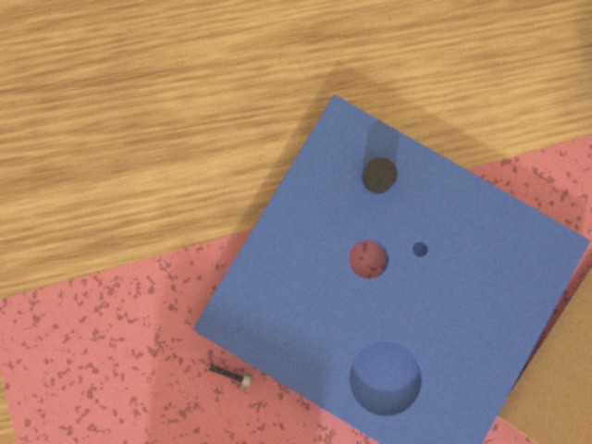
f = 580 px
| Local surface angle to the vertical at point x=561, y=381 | 45 degrees |
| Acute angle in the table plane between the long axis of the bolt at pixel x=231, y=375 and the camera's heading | 70 degrees |
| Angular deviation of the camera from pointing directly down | 7 degrees |
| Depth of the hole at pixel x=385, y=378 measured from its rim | 0.7 centimetres |
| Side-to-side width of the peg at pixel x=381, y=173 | 2.0 centimetres |
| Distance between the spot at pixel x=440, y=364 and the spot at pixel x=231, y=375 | 12.7 centimetres |
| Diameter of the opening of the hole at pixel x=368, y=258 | 2.5 centimetres |
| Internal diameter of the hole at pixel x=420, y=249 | 0.9 centimetres |
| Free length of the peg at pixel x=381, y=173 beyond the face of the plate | 1.4 centimetres |
